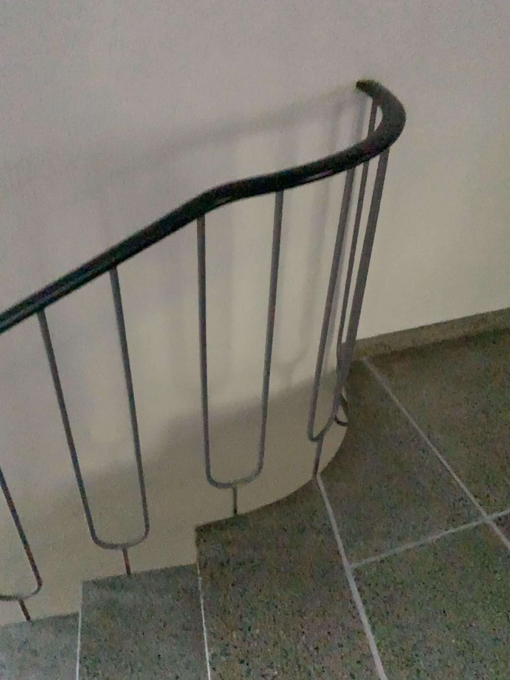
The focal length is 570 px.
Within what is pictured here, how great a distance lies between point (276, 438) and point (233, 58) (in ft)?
4.45

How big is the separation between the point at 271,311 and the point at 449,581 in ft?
2.61

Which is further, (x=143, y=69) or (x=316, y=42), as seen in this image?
(x=316, y=42)

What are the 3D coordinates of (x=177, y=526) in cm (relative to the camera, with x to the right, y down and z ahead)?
(-30, 76, 224)

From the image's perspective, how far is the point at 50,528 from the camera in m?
2.03

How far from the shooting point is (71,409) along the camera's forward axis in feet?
5.63

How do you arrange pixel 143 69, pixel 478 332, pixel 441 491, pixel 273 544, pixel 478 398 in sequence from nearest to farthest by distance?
pixel 143 69
pixel 273 544
pixel 441 491
pixel 478 398
pixel 478 332

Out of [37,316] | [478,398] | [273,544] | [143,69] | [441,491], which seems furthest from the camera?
[478,398]

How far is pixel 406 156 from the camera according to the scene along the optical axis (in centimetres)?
160

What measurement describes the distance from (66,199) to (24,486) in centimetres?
103

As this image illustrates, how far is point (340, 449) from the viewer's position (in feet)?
5.55

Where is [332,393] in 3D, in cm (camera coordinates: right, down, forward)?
(25, 19, 182)

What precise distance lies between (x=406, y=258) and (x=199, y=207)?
1.02 m

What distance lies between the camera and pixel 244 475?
209 centimetres

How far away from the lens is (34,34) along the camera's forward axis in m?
1.13

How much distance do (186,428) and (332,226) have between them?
0.85 meters

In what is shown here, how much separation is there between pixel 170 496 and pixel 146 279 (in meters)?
0.96

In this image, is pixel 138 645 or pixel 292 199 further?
pixel 292 199

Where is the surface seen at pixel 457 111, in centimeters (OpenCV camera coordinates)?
(56, -61, 156)

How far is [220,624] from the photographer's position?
1.27m

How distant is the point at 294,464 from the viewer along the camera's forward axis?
221 centimetres

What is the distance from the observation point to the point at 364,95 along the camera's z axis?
1.38 metres

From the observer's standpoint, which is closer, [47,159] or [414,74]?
[47,159]
